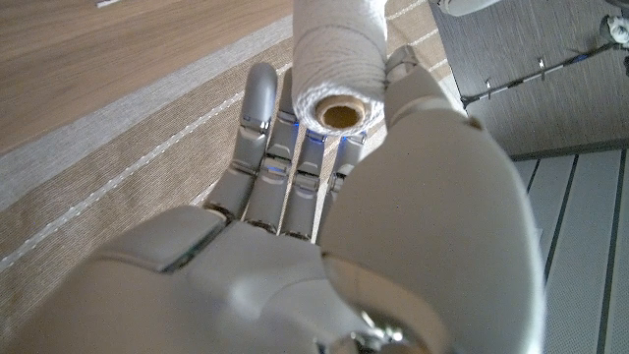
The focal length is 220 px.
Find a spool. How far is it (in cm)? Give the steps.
Position in the image: (339, 57)
Edge pixels: (292, 67), (385, 67)
Apparent span = 385 - 292 = 93 px
True span ~ 4.3 cm
Depth = focal length * true span / apparent span = 220 * 4.3 / 93 = 10.2 cm
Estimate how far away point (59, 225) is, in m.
0.32
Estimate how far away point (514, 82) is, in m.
1.47
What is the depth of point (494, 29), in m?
1.36
